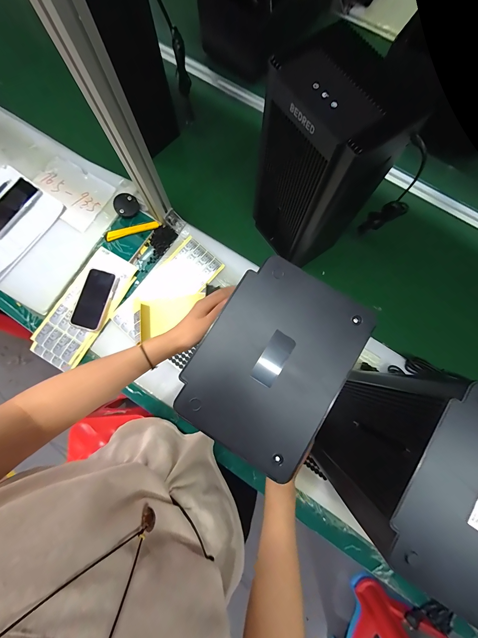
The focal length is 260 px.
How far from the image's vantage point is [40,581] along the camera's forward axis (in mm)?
164

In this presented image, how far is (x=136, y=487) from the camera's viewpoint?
0.29 m

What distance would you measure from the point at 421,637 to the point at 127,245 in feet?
6.23

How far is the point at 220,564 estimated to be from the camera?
1.192ft

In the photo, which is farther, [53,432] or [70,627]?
[53,432]

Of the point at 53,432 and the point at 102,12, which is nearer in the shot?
the point at 53,432

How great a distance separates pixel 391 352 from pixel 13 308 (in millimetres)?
916

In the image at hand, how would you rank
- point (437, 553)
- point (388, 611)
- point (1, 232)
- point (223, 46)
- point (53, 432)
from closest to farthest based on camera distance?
1. point (437, 553)
2. point (53, 432)
3. point (1, 232)
4. point (223, 46)
5. point (388, 611)

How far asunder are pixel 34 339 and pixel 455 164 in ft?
3.93

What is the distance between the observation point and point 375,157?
0.34 meters

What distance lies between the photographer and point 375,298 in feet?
2.12

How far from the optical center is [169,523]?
0.29 meters

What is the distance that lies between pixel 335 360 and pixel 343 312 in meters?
0.05

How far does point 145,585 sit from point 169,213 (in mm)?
655

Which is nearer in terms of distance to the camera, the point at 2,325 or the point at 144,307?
the point at 144,307

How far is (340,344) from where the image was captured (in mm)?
262

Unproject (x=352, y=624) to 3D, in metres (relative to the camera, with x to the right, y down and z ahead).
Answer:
(0.456, 1.229, 1.035)

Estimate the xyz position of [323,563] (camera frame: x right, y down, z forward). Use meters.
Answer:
(0.394, 1.143, 1.203)

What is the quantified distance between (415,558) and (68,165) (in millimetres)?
981

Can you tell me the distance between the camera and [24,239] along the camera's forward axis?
655mm

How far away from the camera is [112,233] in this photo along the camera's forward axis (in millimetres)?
654

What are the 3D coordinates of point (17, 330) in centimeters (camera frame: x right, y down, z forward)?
(-94.7, 4.9, 109.8)

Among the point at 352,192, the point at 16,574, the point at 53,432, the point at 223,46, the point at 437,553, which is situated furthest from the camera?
the point at 223,46
